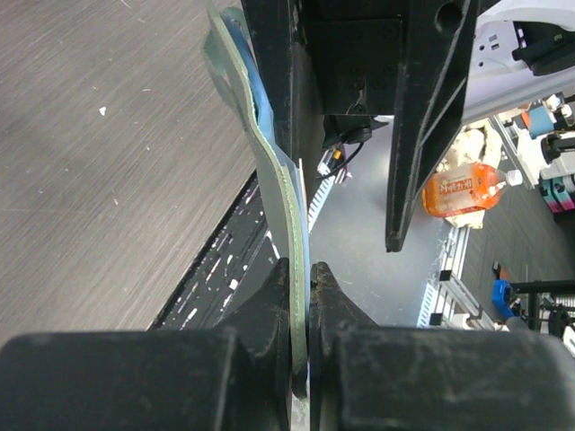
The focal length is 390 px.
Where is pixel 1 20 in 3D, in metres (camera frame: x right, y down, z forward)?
(-0.288, -0.197, 0.403)

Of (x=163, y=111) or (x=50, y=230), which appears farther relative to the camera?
(x=163, y=111)

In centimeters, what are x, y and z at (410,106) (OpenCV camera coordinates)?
(4.1, -3.7, 12.8)

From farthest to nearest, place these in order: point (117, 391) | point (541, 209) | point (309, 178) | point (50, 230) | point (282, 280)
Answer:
point (541, 209) → point (50, 230) → point (309, 178) → point (282, 280) → point (117, 391)

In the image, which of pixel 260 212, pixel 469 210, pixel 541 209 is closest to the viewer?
pixel 260 212

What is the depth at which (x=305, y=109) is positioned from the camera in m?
0.154

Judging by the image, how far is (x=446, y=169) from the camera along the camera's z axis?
0.920 meters

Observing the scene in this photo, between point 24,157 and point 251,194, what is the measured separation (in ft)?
0.897

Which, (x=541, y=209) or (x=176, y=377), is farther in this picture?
(x=541, y=209)

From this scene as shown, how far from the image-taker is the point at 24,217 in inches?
15.13

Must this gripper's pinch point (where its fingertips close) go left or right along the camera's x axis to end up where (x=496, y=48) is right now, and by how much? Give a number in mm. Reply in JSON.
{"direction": "right", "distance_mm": 238}

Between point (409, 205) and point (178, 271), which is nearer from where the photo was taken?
point (409, 205)

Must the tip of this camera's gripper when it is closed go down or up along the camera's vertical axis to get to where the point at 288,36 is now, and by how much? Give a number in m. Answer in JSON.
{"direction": "up", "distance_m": 0.082}

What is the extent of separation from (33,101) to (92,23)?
0.415 ft

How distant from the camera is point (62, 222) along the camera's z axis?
405 millimetres

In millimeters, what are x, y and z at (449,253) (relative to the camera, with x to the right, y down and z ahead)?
(398, 93, 932)

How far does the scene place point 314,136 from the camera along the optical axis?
171mm

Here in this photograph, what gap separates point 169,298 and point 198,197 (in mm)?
133

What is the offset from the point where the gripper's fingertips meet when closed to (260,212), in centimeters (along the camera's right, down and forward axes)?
(-4.3, -2.3, 42.7)

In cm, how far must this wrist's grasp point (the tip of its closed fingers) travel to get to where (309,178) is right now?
3.9

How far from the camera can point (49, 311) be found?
383mm

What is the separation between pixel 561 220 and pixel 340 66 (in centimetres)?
557.9

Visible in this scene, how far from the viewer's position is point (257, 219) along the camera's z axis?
0.568m

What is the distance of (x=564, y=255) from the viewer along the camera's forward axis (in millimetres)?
4726

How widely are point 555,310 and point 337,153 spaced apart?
3734mm

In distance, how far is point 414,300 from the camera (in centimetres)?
79.4

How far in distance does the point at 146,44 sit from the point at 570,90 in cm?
87.0
